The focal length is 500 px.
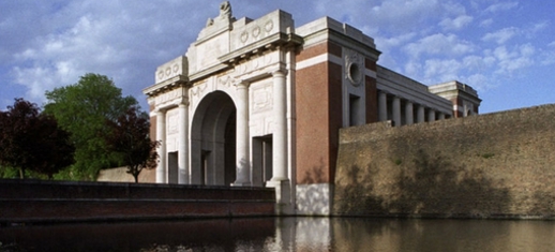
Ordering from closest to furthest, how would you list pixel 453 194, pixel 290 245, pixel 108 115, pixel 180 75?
pixel 290 245, pixel 453 194, pixel 180 75, pixel 108 115

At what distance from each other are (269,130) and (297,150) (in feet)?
6.94

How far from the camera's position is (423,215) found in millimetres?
22237

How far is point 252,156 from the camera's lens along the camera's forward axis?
29948 millimetres

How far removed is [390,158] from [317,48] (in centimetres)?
705

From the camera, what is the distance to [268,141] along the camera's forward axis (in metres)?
31.9

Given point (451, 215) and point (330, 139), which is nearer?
point (451, 215)

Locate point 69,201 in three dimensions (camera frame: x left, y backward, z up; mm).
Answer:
(8437, -19479, -3028)

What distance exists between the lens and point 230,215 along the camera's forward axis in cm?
2478

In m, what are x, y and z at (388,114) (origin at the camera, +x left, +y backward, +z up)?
(-8.27, -38.05, 0.87)

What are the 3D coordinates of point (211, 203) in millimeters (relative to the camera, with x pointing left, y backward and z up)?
(3274, -24307, -3818)

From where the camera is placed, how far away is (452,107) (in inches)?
1778

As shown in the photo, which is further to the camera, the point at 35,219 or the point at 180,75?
the point at 180,75

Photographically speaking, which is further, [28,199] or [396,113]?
[396,113]

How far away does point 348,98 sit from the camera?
28273 mm

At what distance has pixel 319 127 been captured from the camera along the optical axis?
87.4ft

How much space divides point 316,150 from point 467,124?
760cm

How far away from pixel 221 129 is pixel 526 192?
21.7 m

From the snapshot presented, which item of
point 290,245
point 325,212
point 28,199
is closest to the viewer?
point 290,245

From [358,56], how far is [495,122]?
9194mm

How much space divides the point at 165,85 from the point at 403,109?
1799 centimetres

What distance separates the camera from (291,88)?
1097 inches

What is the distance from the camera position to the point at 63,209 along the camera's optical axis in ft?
63.3
